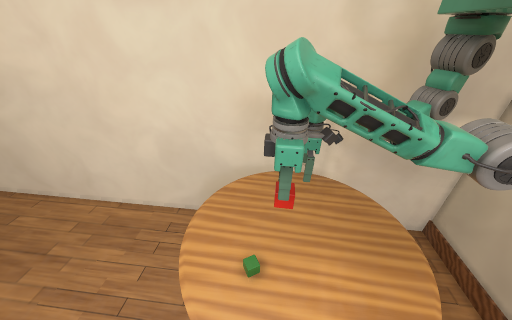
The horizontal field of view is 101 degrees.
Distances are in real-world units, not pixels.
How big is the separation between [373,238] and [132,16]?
1487 mm

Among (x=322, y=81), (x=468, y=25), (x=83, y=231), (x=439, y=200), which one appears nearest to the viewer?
(x=322, y=81)

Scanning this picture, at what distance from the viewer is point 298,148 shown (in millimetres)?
342

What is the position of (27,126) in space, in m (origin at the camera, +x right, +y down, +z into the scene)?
(-1.601, -0.235, 1.478)

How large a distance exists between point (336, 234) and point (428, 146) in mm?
564

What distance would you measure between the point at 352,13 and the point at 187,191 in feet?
4.894

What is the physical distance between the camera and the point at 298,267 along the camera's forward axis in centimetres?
69.5

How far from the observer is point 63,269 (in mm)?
1291

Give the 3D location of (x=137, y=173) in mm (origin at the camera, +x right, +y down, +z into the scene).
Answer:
(-897, 102, 1597)

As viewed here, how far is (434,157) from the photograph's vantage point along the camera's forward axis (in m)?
0.348

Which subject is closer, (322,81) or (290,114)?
(322,81)

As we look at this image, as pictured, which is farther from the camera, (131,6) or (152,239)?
(152,239)

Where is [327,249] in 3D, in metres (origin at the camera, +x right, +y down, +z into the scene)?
(0.256, 0.320, 0.754)

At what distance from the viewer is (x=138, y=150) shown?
1.483 meters

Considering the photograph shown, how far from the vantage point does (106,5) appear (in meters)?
1.039

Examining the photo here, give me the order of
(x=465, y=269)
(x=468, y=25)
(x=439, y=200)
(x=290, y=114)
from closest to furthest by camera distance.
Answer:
1. (x=290, y=114)
2. (x=468, y=25)
3. (x=465, y=269)
4. (x=439, y=200)

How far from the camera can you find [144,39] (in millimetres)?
1101

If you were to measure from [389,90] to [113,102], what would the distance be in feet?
5.233

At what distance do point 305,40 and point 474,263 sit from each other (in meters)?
1.642

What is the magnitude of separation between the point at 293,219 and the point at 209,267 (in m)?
0.371

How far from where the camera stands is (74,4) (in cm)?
105.2

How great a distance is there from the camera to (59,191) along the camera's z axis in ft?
5.911

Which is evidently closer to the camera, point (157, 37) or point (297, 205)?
point (297, 205)
